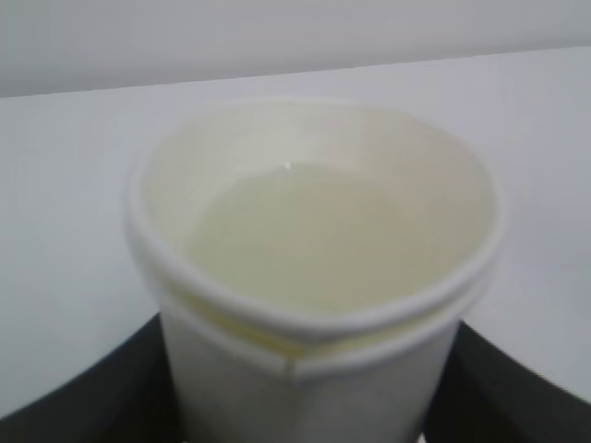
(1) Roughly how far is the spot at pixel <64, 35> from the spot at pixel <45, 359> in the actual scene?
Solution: 0.232 m.
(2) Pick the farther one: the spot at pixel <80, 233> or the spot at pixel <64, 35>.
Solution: The spot at pixel <64, 35>.
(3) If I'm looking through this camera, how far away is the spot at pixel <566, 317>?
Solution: 0.185 m.
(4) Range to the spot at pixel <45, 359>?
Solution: 0.152 m.
